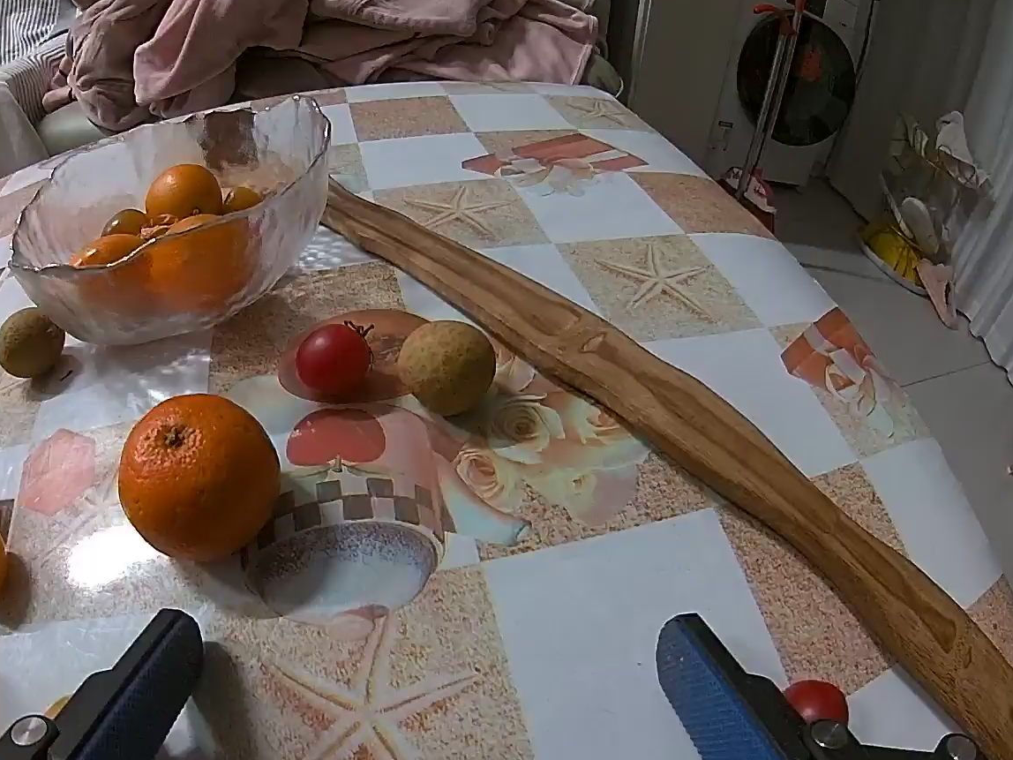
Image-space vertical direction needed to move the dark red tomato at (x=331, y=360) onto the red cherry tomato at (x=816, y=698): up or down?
down
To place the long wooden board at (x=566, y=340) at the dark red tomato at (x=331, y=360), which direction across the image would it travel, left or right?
left
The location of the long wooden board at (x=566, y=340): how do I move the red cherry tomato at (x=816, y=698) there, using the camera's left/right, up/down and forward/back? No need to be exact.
left by 4 centimetres, up by 9 centimetres and forward by 7 centimetres
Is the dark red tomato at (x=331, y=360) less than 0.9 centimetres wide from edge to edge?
nope
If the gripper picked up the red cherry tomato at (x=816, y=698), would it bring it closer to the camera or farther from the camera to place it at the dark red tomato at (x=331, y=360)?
farther
